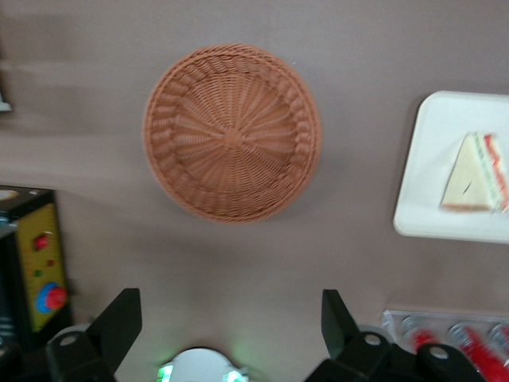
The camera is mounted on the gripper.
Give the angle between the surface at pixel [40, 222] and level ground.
88°

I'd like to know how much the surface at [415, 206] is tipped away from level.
1°

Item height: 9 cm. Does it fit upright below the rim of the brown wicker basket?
no

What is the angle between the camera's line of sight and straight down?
18°

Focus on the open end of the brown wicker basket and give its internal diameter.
27 cm

